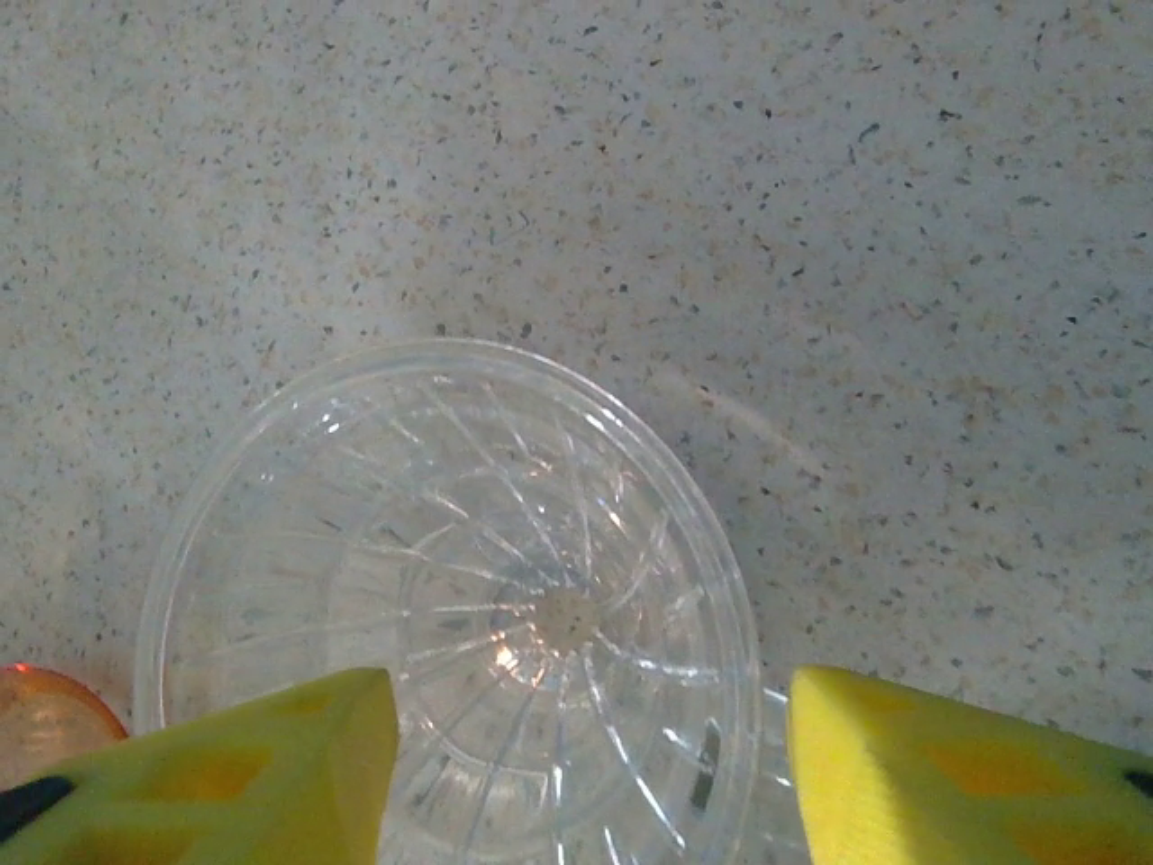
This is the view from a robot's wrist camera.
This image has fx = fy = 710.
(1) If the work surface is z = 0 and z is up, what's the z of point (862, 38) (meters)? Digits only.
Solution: 0.000
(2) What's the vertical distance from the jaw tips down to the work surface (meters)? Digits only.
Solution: 0.088
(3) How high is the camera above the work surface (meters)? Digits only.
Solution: 0.182
